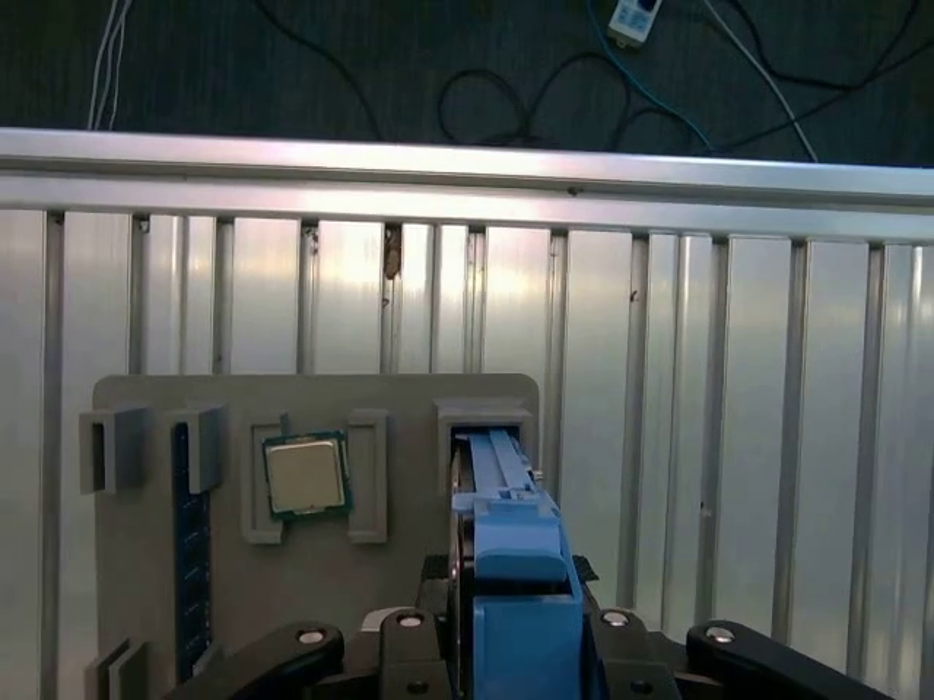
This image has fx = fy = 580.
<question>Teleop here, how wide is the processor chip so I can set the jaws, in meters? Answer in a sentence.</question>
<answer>I'd say 0.035 m.</answer>
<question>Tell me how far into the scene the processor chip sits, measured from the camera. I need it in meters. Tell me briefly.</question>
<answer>About 0.258 m from the camera.</answer>
